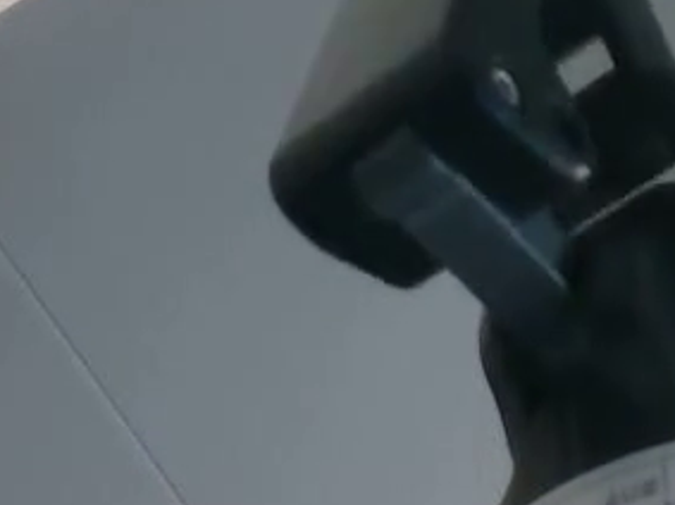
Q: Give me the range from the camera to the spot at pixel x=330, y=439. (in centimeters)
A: 133.0 centimeters
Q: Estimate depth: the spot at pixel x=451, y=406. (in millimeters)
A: 1329 millimeters
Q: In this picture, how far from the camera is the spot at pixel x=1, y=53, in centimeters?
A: 135.7 centimeters
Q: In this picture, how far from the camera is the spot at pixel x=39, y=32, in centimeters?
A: 135.8 centimeters
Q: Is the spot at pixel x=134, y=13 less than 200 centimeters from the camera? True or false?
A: True
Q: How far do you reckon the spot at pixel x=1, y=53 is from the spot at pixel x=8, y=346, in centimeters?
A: 26.6 centimeters
